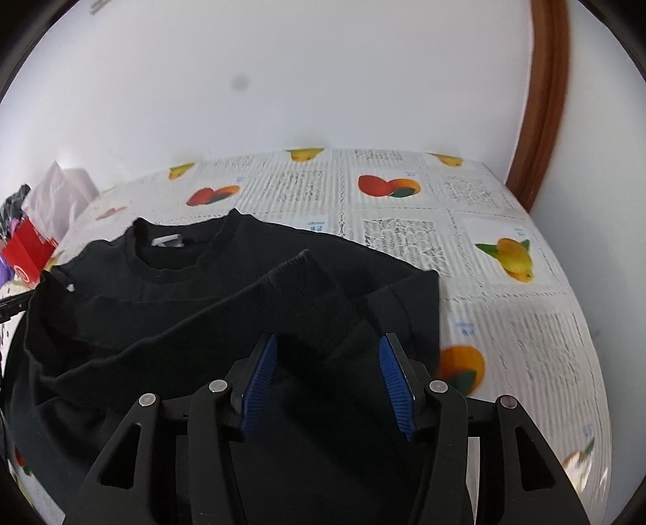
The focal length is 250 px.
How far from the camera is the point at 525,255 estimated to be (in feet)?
0.720

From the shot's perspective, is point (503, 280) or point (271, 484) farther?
point (503, 280)

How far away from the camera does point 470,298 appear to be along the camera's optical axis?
190 millimetres

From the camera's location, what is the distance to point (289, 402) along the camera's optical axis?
0.389 feet

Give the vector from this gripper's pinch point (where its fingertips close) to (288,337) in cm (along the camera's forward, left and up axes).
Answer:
(0.2, 2.3, 0.3)

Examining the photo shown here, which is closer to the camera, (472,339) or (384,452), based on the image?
(384,452)

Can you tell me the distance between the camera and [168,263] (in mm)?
220

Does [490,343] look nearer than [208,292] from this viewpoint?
Yes

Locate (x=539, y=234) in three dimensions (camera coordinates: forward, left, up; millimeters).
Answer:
(243, -279, 56)

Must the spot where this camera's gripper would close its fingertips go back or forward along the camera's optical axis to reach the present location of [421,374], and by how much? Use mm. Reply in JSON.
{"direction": "back", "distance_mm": 52}

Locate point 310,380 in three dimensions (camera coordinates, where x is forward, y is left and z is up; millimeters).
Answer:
(123, 10, -55)

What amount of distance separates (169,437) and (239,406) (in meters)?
0.027

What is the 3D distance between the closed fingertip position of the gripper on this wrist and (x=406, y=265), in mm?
96

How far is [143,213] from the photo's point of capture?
1.015 ft

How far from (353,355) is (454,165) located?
0.371 metres

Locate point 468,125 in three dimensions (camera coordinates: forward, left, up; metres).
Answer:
(0.327, -0.241, 0.261)

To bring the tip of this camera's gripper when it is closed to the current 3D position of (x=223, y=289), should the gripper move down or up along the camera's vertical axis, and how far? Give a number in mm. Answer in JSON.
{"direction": "up", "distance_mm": 26}

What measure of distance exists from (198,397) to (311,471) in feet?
0.250

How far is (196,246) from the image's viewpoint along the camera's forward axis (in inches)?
9.03

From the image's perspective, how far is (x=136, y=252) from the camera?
0.227 m

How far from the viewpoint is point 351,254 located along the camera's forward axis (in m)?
0.200

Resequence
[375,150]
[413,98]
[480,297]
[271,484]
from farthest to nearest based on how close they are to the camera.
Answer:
[375,150] → [413,98] → [480,297] → [271,484]

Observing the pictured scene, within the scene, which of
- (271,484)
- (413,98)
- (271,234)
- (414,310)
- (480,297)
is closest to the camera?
(271,484)

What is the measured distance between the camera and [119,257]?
0.737 ft

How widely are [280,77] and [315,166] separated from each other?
6.50 inches

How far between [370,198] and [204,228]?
0.194 metres

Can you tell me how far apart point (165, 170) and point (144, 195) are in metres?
0.086
